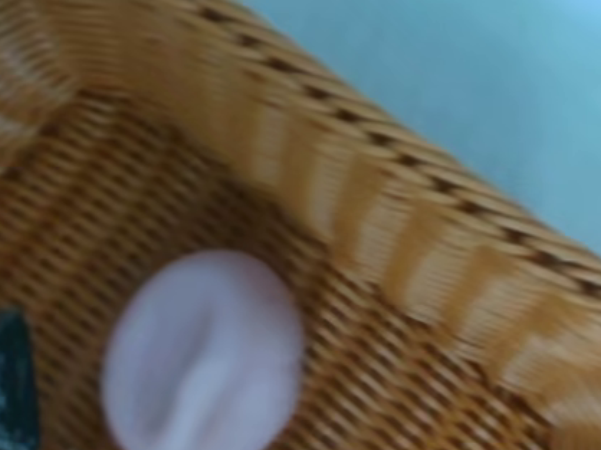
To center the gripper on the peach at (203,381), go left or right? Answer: left
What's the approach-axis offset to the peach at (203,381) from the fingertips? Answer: 12.6 cm
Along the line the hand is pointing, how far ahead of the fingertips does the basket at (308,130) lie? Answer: 13.1 cm
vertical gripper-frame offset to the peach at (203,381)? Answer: 10.0 cm down
